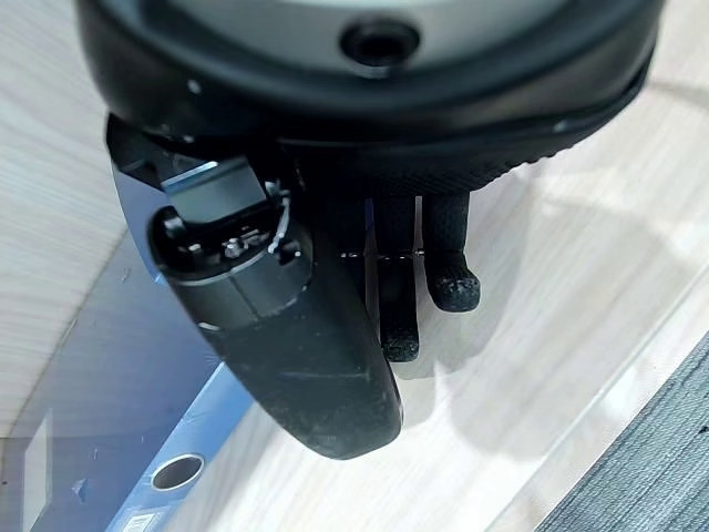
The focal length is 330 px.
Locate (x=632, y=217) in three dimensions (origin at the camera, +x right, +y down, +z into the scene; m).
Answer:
(0.089, -0.019, 0.107)

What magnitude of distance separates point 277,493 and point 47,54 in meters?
0.316

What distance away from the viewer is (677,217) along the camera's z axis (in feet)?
0.330

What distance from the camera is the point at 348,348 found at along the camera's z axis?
2.69 inches

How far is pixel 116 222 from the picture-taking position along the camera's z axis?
0.313 meters

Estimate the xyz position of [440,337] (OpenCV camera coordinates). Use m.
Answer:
(0.035, 0.025, 0.134)

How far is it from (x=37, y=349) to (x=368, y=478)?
0.367 metres

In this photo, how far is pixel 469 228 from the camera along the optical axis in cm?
13.6

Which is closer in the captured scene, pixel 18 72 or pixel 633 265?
pixel 633 265

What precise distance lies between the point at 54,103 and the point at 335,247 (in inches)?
11.90

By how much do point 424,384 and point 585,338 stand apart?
0.058 metres

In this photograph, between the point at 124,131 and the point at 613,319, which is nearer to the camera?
the point at 124,131

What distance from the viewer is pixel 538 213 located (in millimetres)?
122

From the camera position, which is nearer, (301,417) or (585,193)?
(301,417)

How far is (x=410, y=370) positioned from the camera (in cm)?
13.9

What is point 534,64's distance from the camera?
0.149ft

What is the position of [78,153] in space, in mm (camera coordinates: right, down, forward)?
(-219, -98, 267)

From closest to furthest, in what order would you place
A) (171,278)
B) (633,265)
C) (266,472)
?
(171,278), (633,265), (266,472)

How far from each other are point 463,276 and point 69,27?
0.308 m

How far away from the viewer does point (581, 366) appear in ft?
0.352

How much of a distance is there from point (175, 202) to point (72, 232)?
12.81 inches

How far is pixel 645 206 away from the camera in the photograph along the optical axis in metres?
0.105

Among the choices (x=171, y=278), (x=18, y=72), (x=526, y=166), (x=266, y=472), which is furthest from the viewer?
(x=18, y=72)
